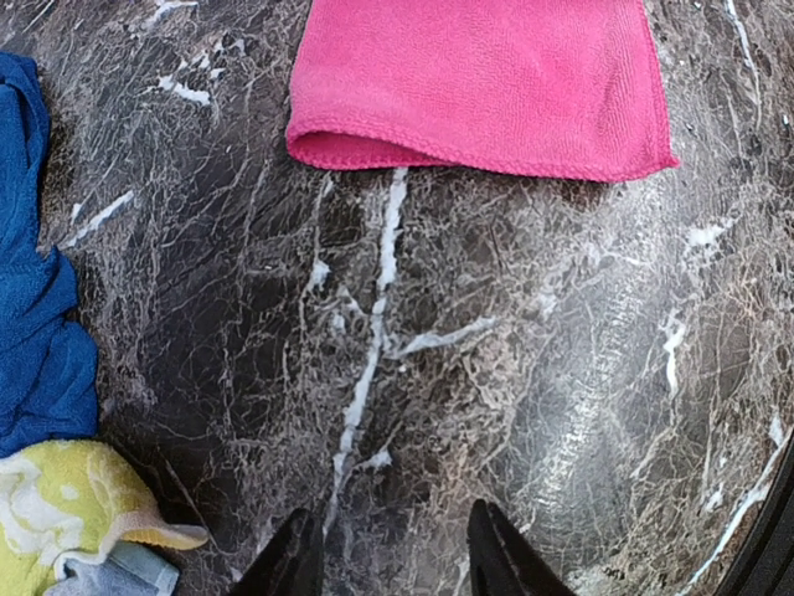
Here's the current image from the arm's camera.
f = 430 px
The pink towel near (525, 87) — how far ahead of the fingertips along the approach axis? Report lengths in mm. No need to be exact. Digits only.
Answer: 97
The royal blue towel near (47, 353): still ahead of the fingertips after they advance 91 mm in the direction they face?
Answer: no
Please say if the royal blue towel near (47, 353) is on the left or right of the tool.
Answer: left
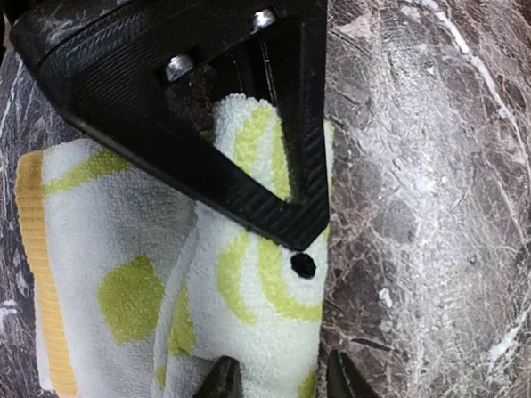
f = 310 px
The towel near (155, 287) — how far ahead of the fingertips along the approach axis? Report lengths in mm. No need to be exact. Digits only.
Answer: 26
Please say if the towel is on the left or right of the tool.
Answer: left
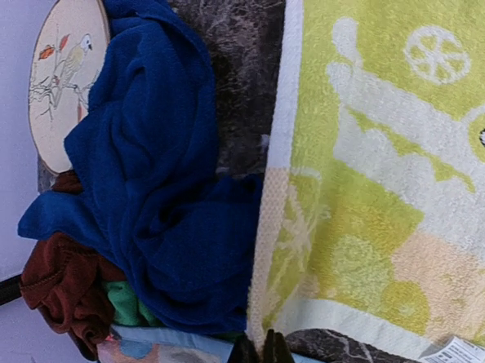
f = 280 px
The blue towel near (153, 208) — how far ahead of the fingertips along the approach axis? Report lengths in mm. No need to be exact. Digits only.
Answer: 87
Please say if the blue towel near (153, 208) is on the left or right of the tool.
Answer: left
